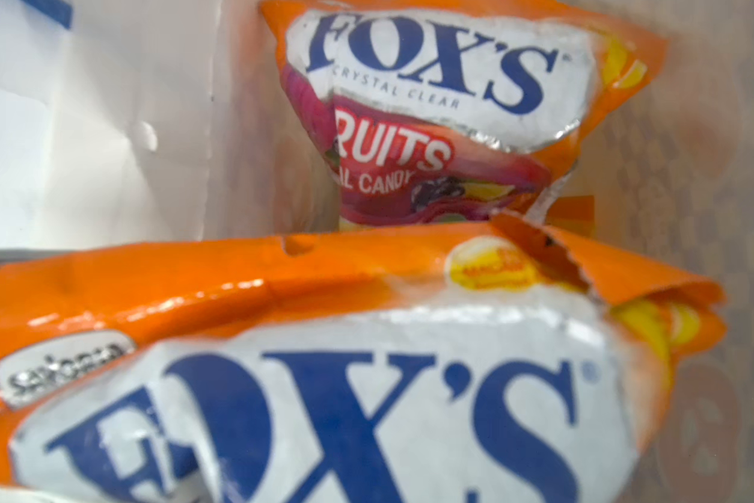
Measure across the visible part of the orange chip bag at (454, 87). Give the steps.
Real size ≈ 10.6 cm
Edges: (306, 131), (647, 31)
Size in pixels = sqrt((647 - 306)^2 + (131 - 31)^2) = 355 px
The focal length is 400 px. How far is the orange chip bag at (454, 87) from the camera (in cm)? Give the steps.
Depth = focal length * real size / size in pixels = 400 * 10.6 / 355 = 11.9 cm
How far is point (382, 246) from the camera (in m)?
0.06
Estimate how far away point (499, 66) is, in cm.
11.1
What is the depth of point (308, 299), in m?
0.06
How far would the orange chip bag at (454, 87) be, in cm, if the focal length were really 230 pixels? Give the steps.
Depth = focal length * real size / size in pixels = 230 * 10.6 / 355 = 6.9 cm
